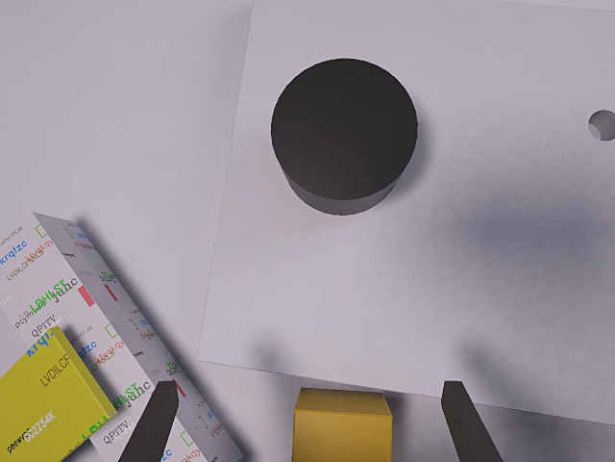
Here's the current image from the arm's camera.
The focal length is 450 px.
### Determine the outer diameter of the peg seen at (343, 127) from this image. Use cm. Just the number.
5.2

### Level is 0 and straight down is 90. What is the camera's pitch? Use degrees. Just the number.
82

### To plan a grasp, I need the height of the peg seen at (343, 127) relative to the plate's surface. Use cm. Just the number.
3.5

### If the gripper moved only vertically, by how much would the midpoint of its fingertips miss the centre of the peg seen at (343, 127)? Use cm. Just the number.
8.5

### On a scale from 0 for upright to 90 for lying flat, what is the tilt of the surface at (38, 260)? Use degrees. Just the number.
90

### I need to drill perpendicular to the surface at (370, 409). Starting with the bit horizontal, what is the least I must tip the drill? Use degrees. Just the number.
0

